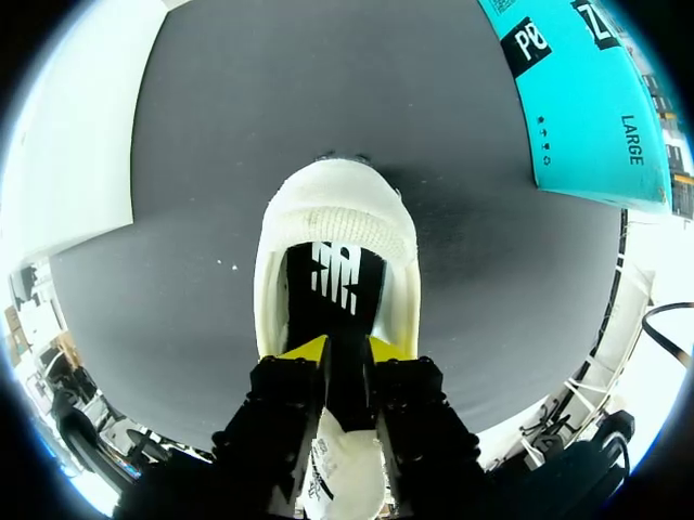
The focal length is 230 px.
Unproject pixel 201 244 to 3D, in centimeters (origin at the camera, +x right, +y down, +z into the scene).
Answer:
(-12.4, -1.0, 16.5)

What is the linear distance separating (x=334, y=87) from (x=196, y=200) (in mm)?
144

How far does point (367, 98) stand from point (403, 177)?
0.233 feet

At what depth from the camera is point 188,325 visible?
18.0 cm

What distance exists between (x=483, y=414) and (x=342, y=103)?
0.438 meters

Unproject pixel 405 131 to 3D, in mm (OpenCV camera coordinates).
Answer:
(44, -97, 157)

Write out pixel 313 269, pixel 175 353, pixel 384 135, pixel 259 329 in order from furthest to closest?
pixel 175 353 → pixel 384 135 → pixel 313 269 → pixel 259 329

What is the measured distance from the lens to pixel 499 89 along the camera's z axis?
14.8 cm

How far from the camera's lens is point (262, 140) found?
0.495ft

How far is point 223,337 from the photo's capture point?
18.4cm

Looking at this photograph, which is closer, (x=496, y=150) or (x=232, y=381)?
(x=496, y=150)

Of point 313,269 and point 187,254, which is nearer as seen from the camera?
point 313,269

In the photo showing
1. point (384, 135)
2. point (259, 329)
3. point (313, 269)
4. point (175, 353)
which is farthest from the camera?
point (175, 353)

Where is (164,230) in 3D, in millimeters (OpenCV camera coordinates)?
(-167, -23, 158)

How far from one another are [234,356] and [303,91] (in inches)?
9.64

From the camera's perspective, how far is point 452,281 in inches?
7.40

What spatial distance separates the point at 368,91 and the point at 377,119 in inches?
1.06

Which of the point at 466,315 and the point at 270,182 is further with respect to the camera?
the point at 466,315

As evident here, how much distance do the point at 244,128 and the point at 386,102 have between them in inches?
4.47

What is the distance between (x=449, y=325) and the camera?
0.198 meters

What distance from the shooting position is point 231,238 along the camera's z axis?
6.53 inches

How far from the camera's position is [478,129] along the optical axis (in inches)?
6.24

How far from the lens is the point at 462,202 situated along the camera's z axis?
0.173 m
